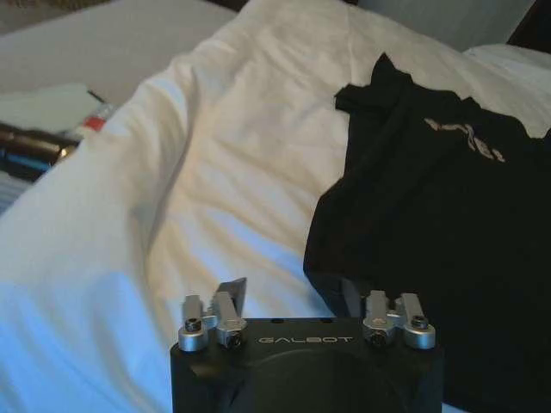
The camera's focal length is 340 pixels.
distance the spot at column 306, row 274 and the spot at column 48, row 85
(a) 14.3 centimetres (b) 31.1 centimetres (c) 146.1 centimetres (d) 67.4 centimetres
Answer: d
Give the depth of the spot at column 283, row 117 relative to the camera.
(a) 47.2 centimetres (b) 23.8 centimetres
Answer: a
Give me the depth of the spot at column 302, row 47.
(a) 108.6 centimetres (b) 72.4 centimetres
Answer: b
Could you estimate how far the spot at column 343, row 157 is from the camera?
(a) 4.1 centimetres (b) 8.9 centimetres (c) 19.5 centimetres (d) 42.5 centimetres
Answer: d
How far from the spot at column 115, row 90 is the spot at column 295, row 251?
(a) 62.2 centimetres (b) 31.1 centimetres
Answer: a
Estimate the camera's range to the spot at column 306, row 274.
(a) 44.9 centimetres (b) 26.9 centimetres (c) 16.2 centimetres
Answer: b
How far do you reckon the spot at column 343, row 157 is from the spot at column 283, row 117?
(a) 10.8 centimetres (b) 19.3 centimetres
Answer: a
